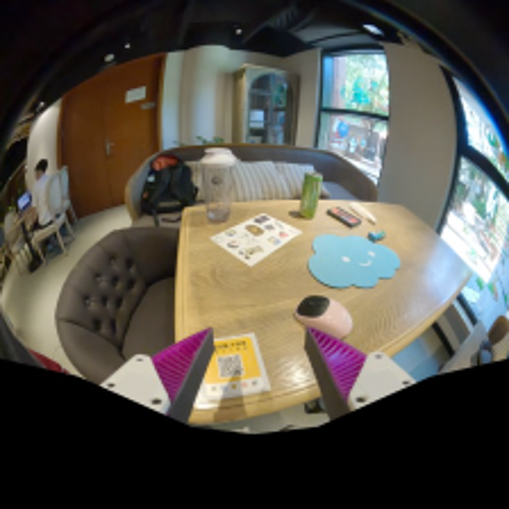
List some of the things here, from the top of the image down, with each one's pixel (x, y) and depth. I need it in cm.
- glass door cabinet: [266, 98], 211.9 cm
- clear plastic bottle: [217, 164], 47.5 cm
- striped pillow: [294, 173], 147.4 cm
- striped pillow: [255, 180], 134.5 cm
- green drink can: [312, 187], 57.6 cm
- black backpack: [169, 189], 119.1 cm
- white sticker sheet: [257, 237], 53.4 cm
- blue cloud-shaped mat: [337, 262], 46.1 cm
- brown leather armchair: [117, 303], 55.5 cm
- pink computer mouse: [319, 312], 31.0 cm
- yellow QR code card: [237, 369], 25.6 cm

